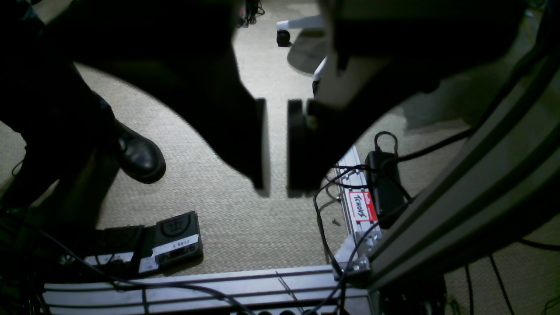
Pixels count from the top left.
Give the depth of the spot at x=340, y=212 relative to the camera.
56.4 cm.
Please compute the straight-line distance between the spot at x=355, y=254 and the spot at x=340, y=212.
13.7 cm.
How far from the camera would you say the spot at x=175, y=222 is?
52.7 cm.
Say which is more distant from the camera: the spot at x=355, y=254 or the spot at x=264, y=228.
The spot at x=264, y=228.
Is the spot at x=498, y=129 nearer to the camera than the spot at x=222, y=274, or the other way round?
The spot at x=498, y=129.
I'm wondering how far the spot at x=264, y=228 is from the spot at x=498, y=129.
46.8 cm.
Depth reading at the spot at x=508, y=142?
14.6 cm.
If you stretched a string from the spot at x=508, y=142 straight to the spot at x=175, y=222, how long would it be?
55.6 cm.
